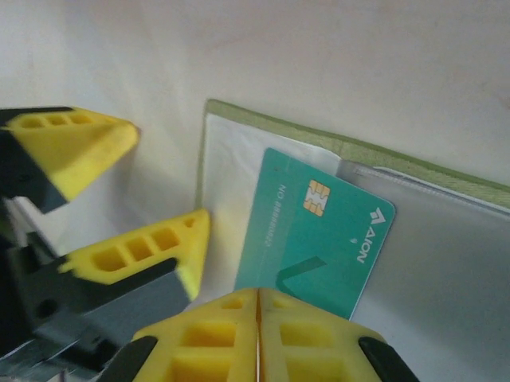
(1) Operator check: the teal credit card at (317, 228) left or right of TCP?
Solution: Right.
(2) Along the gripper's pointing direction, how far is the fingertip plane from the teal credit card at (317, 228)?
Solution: 3.5cm.
